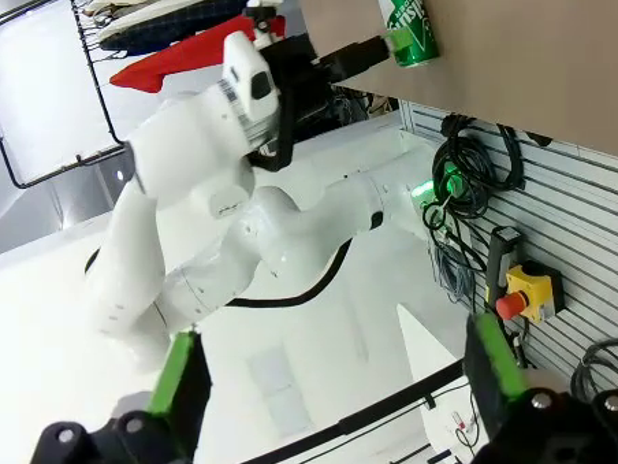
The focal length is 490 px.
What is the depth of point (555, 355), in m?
0.80
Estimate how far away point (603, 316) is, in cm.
65.1
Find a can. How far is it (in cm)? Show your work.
Location: (399, 0)
Edges: (383, 16), (424, 4)
Apparent size = √((424 - 383)² + (16 - 4)²) = 43 px
Real size ≈ 5.1 cm
Distance from the camera = focal length · real size / apparent size = 490 · 5.1 / 43 = 58.1 cm
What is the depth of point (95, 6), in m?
1.60
